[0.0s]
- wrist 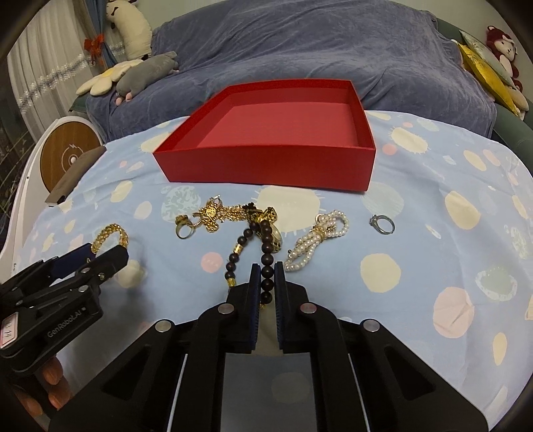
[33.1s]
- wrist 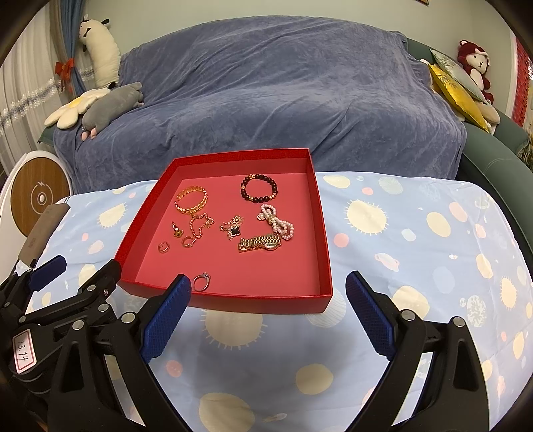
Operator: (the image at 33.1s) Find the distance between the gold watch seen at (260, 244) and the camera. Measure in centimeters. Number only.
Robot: 24.4
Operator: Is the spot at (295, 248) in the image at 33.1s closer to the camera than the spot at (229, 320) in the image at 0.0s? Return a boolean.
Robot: False
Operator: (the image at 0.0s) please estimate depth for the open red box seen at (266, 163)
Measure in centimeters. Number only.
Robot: 18.6
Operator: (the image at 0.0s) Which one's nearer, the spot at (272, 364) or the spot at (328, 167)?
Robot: spot at (272, 364)
